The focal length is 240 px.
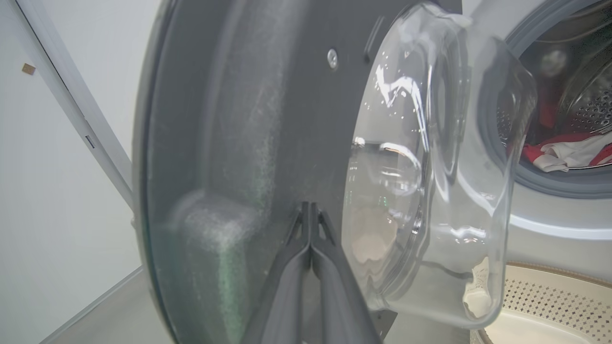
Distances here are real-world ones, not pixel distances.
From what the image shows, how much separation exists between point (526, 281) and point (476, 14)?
49.4 centimetres

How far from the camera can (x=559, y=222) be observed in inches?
15.22

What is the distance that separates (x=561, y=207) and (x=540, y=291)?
0.183 metres

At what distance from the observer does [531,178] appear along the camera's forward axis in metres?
0.384

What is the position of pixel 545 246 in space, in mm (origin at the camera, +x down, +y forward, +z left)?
(142, 405, -442)

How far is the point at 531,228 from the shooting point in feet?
1.330

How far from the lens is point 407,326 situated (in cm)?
49.3

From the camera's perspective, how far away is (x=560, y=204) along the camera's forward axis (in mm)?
376

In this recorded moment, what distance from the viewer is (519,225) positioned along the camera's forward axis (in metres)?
0.414

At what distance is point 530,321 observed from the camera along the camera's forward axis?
44.8 centimetres

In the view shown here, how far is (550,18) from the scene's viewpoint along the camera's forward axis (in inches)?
10.89

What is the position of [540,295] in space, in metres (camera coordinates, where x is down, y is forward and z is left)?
(0.251, 0.431, -0.465)

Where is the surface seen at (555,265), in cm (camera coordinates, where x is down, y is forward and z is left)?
(18.1, 41.0, -47.1)

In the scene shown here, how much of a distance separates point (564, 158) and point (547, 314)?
1.028 ft

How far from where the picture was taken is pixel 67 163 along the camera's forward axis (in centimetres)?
46.3
